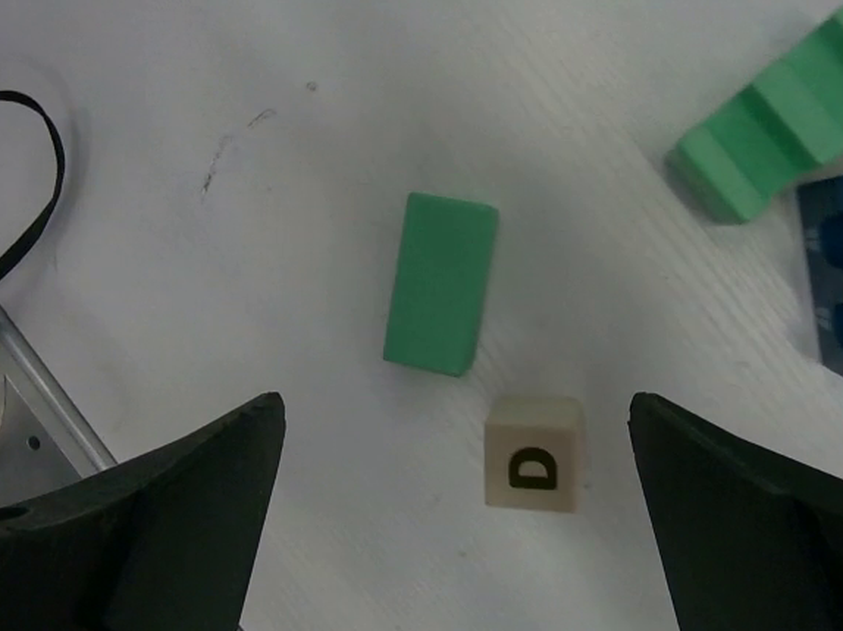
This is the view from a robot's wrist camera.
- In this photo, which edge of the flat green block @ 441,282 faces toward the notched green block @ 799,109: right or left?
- Right.
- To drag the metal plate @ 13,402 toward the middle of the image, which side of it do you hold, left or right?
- Right.
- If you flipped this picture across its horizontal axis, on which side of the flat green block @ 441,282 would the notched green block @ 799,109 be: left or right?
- Right.
